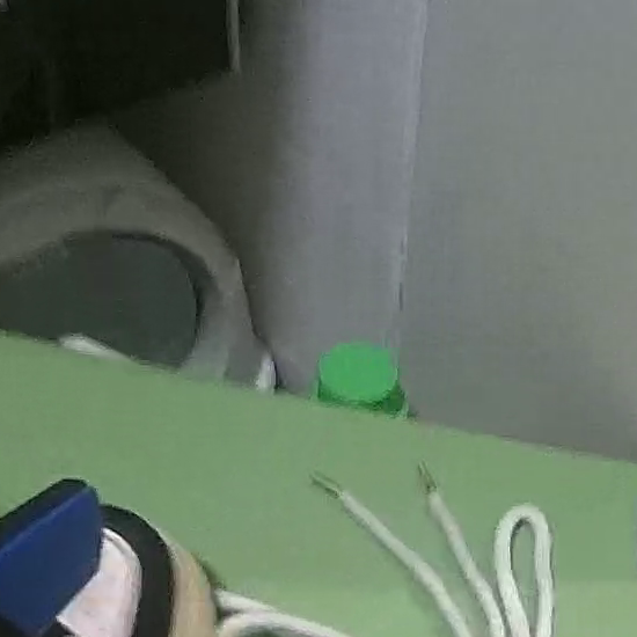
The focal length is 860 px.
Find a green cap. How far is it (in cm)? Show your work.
Position in the image: (360, 373)
Edge pixels: (317, 368), (399, 382)
Size in the image = √((399 − 317)² + (382 − 368)²) = 83 px
True size ≈ 5.0 cm
Distance = focal length × true size ÷ size in the image = 860 × 5.0 ÷ 83 = 51.8 cm
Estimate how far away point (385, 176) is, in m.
0.514
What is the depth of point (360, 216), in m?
0.553
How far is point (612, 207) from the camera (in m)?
0.387
